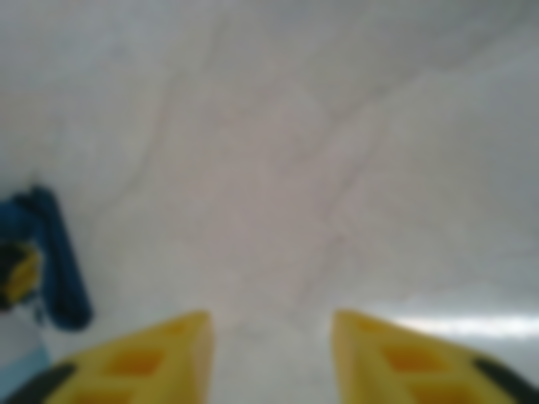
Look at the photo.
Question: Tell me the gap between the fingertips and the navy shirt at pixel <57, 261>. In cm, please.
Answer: 44.6 cm

